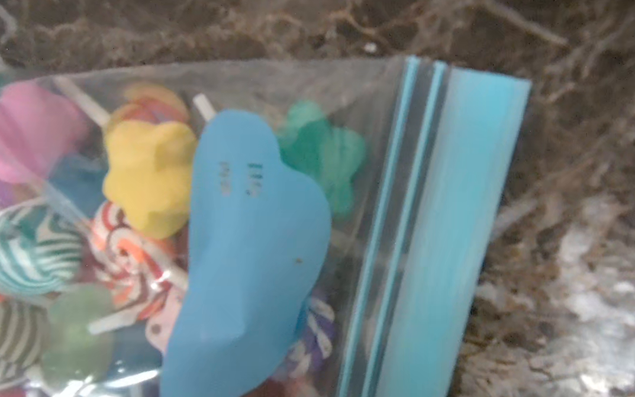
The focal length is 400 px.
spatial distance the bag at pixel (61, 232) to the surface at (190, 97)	1.6 inches
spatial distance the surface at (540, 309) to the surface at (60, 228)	4.3 inches
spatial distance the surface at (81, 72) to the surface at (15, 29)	0.9 inches
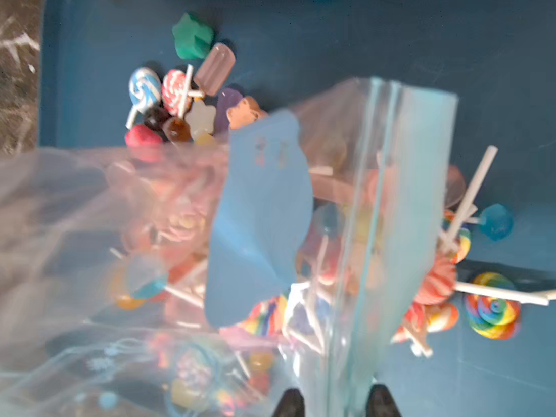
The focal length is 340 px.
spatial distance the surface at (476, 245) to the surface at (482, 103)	2.4 inches
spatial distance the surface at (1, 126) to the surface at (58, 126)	3.1 inches
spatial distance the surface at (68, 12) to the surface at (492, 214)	11.8 inches
